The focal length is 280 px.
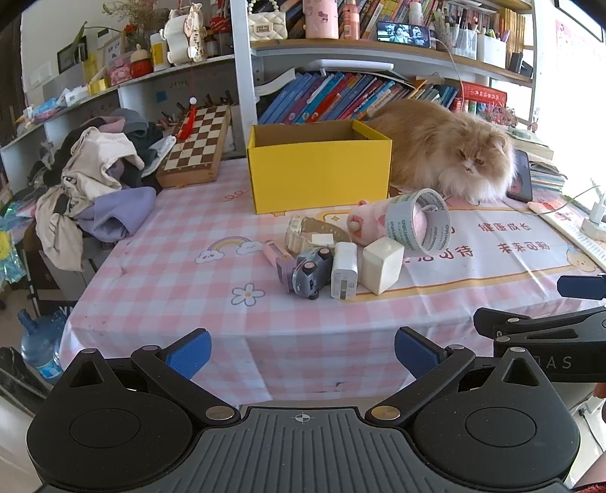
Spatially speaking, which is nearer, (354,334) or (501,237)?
(354,334)

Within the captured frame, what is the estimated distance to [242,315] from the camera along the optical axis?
29.9 centimetres

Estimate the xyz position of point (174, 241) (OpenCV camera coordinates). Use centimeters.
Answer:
(-21.0, -3.3, 42.3)

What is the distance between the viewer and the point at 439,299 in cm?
30.0

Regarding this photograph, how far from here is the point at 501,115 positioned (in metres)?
0.689

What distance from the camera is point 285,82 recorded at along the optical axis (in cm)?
65.4

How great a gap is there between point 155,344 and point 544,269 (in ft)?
1.831

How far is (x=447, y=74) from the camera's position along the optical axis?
73.6cm

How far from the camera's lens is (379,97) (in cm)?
71.5

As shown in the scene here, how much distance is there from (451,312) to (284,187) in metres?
0.311

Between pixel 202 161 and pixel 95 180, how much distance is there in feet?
0.826

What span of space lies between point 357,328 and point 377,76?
2.442 feet

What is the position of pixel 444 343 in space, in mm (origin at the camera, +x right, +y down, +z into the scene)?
(167, 97, 297)

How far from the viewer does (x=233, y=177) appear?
621 millimetres

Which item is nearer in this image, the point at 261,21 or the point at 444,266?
the point at 444,266

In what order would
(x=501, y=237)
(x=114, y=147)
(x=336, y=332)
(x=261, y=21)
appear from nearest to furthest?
(x=336, y=332) < (x=501, y=237) < (x=114, y=147) < (x=261, y=21)

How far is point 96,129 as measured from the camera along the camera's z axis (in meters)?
0.494

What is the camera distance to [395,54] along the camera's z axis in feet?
2.114

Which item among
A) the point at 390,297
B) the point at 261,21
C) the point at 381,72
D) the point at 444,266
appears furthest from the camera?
the point at 381,72

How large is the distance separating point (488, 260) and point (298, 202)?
1.042ft

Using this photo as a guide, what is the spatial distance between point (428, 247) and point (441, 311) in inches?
3.72

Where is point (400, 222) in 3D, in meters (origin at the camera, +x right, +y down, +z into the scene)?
(0.108, -0.043, 0.301)

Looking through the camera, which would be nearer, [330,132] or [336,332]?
[336,332]
